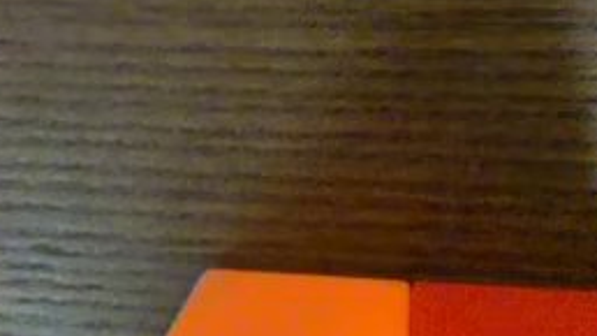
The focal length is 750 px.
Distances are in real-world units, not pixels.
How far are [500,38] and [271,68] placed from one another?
0.084 feet

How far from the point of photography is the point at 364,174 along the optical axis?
0.088 metres

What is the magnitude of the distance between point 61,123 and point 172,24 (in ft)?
0.060

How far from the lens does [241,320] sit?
0.262ft

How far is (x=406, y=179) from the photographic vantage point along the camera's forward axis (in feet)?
0.285

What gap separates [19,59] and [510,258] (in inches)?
2.42

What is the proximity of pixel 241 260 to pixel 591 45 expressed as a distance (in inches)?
1.90

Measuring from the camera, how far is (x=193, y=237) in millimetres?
94

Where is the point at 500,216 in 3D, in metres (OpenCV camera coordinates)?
(0.024, 0.006, 0.087)

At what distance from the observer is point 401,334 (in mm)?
77

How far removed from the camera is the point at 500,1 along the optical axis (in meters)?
0.079

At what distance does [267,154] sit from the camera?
89 mm

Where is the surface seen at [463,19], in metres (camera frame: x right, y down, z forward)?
(0.018, -0.016, 0.080)

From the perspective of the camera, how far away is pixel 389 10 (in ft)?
0.266

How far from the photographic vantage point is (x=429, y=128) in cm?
8.5

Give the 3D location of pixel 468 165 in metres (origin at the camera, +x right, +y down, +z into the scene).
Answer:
(0.020, 0.000, 0.085)

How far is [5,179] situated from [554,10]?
0.220 ft
